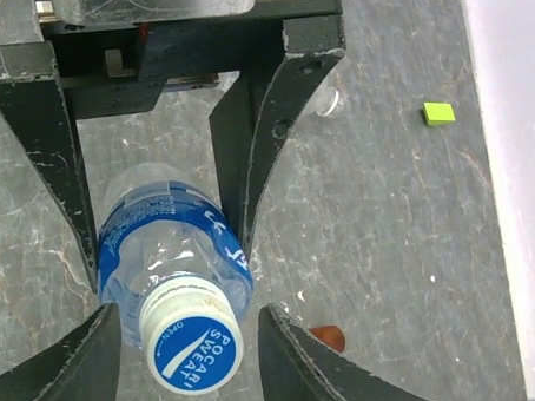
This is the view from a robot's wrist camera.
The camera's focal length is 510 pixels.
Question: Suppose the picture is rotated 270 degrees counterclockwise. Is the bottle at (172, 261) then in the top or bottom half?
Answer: Top

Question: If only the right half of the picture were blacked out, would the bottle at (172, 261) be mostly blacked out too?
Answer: No

